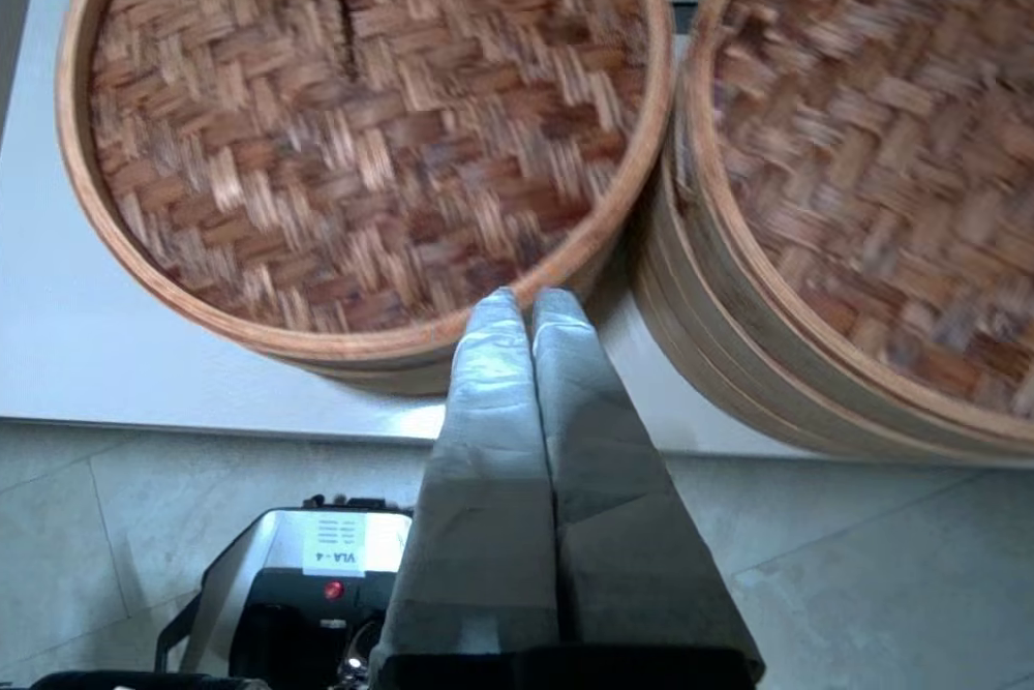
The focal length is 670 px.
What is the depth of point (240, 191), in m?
0.30
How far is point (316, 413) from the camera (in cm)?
41.3
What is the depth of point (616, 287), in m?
0.42
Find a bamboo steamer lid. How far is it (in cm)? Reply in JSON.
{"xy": [363, 117], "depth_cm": 30.2}
